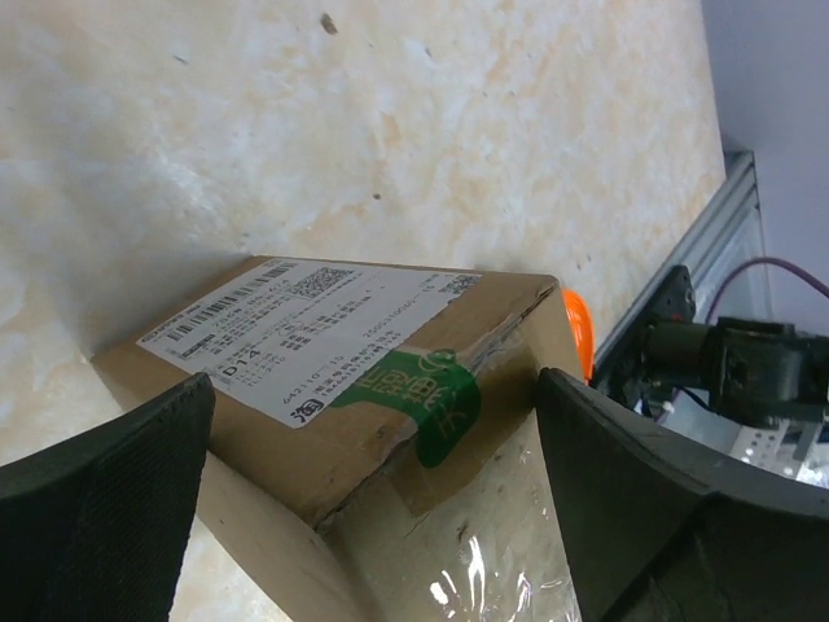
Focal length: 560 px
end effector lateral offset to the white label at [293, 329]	left: 27 mm
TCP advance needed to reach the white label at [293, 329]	30 mm
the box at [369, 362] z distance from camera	147 mm
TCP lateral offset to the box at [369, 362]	left: 2 mm
